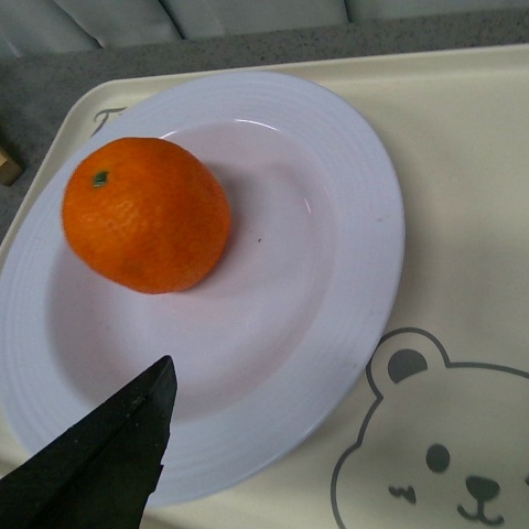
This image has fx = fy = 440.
fingertip plane to the plate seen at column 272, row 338: 0.081m.
the plate side relative to gripper (left/right): Left.
TCP to the orange along tool axis: 0.094m.
sideways move to the orange: 0.077m to the left.
